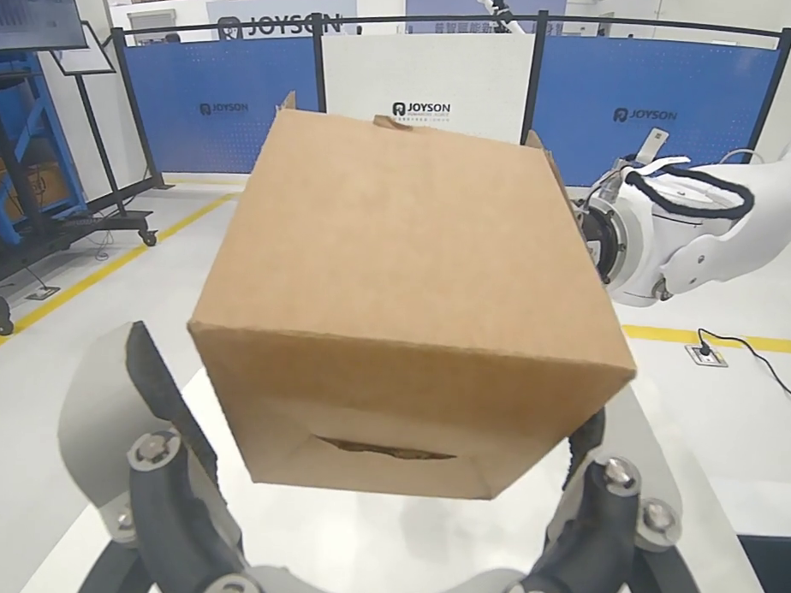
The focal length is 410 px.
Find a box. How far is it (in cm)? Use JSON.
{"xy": [404, 319], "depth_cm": 8.1}
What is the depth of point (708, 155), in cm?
261.5
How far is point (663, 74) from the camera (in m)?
2.402
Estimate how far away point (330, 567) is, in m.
0.332
